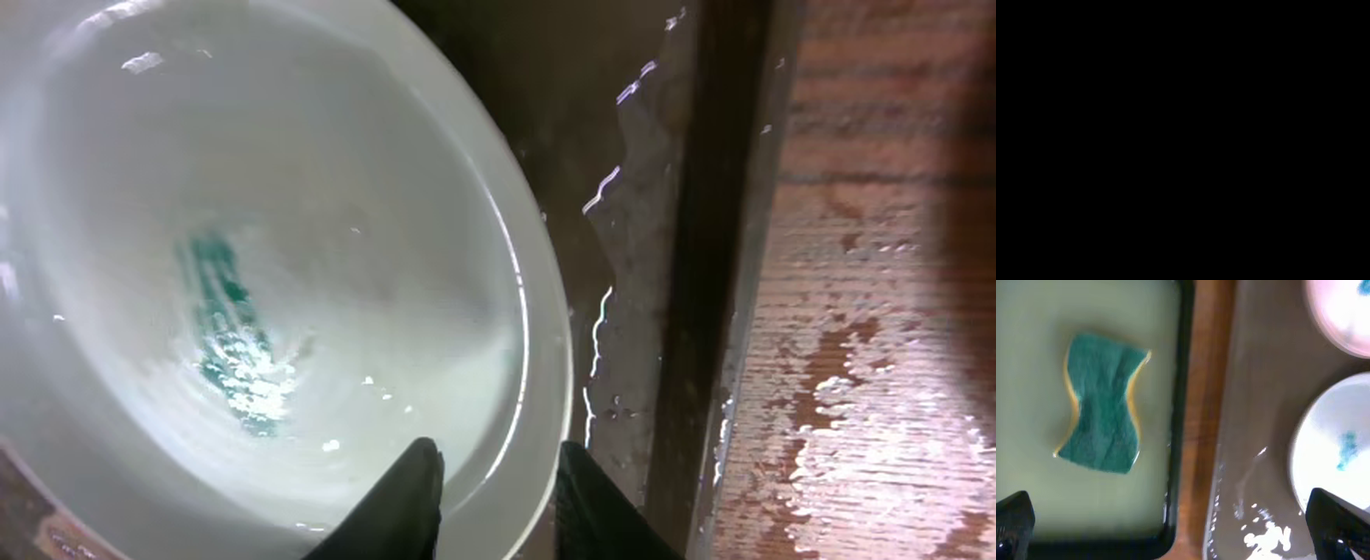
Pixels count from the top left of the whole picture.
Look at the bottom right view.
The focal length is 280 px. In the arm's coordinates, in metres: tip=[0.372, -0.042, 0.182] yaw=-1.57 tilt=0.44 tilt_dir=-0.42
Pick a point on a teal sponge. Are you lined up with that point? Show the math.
Teal sponge: pixel (1103, 401)
Spot straight below the gripper: (1138, 432)
Gap right in the picture ≈ -0.031 m
Gap up in the picture ≈ 0.030 m
Picture right, in the arm's axes = (cos(yaw), sin(yaw)) = (cos(-1.57), sin(-1.57)) = (0.001, -1.000)
Picture up, in the arm's axes = (-sin(yaw), cos(yaw)) = (1.000, 0.001)
Move = gap right * picture right + gap up * picture up = -0.031 * (0.001, -1.000) + 0.030 * (1.000, 0.001) = (0.030, 0.031) m
Target = tip + move = (0.372, -0.042) + (0.030, 0.031) = (0.402, -0.011) m
Length of the move = sqrt(0.030^2 + 0.031^2) = 0.043 m
Lined up (within 0.02 m)? 0.043 >= 0.02, so no
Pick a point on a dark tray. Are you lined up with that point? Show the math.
Dark tray: pixel (1256, 424)
Spot straight below the gripper: (1138, 432)
Gap right in the picture ≈ 0.131 m
Gap up in the picture ≈ 0.005 m
Picture right, in the arm's axes = (cos(yaw), sin(yaw)) = (cos(-1.57), sin(-1.57)) = (0.001, -1.000)
Picture up, in the arm's axes = (-sin(yaw), cos(yaw)) = (1.000, 0.001)
Move = gap right * picture right + gap up * picture up = 0.131 * (0.001, -1.000) + 0.005 * (1.000, 0.001) = (0.005, -0.131) m
Target = tip + move = (0.372, -0.042) + (0.005, -0.131) = (0.377, -0.173) m
Length of the move = sqrt(0.005^2 + (-0.131)^2) = 0.131 m
Lined up (within 0.02 m)? 0.131 >= 0.02, so no
